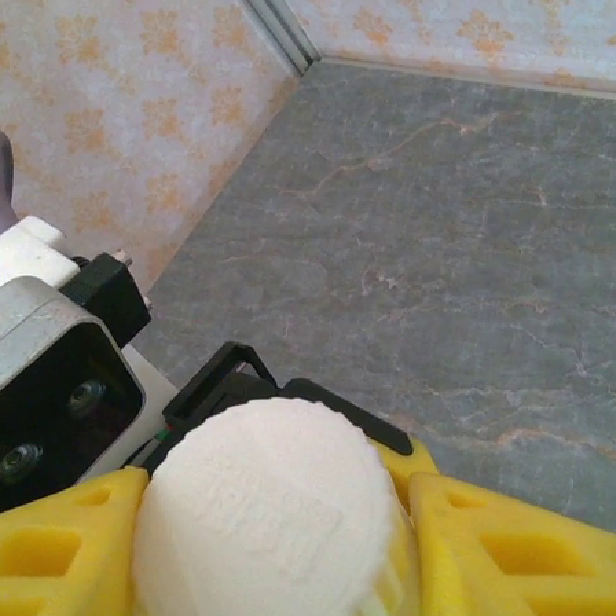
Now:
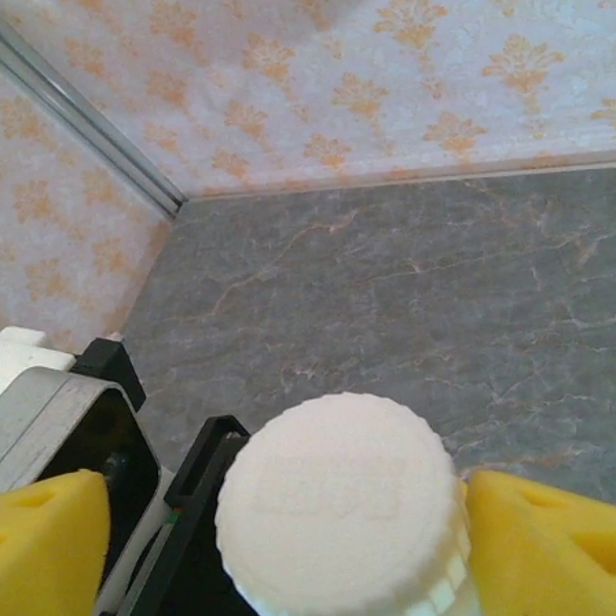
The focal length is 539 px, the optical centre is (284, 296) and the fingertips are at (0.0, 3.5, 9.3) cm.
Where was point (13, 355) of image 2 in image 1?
[23, 250]
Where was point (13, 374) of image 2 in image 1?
[12, 274]
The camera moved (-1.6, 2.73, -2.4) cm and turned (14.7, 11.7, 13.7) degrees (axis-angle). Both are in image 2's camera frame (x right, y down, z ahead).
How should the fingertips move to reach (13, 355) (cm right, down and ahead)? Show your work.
Match in image 1: (23, 250)
Lens distortion: small
Without the rotation = (23, 250) rotated by (-14.7, -11.7, -13.7) degrees = (-126, 481)
Parallax in x = -126 - 13 = -139 px
Pixels from centre = -126 - 284 = -410 px
Depth = (focal length · move right - pixels from centre · move ahead) / parallax = (539 · (-1.6) - (-410) · (-2.4)) / (-139) = (-862.4 - 984) / (-139) = -1846.4 / (-139) = 13.3 cm
Right of the camera = (x - centre x) · depth / focal length = (13 - 284) · 13.3 / 539 = -6.7 cm
Down from the camera = (y - centre y) · depth / focal length = (355 - 296) · 13.3 / 539 = 1.5 cm
Offset = (right, down, depth) - fingertips = (-6.7, 1.5, 13.3) - (0.0, 3.5, 9.3) = (-6.7, -2.0, 4.0) cm
Would the fingertips close on that exact spot? no
